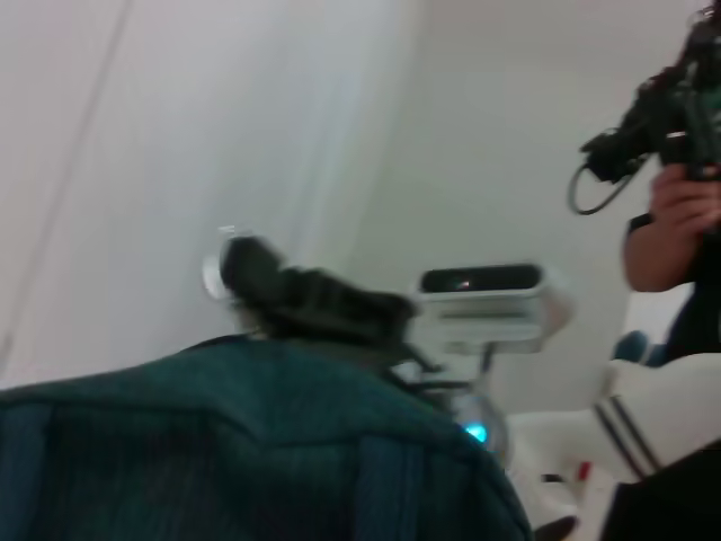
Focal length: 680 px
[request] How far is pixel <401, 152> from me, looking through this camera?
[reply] Pixel <401, 152> sits 4.9 feet from the camera.
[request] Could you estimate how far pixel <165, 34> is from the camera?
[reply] Pixel <165, 34> sits 2.1 feet from the camera.
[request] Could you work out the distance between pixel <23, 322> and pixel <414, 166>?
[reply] The distance from pixel <23, 322> to pixel <414, 166> is 3.4 feet.
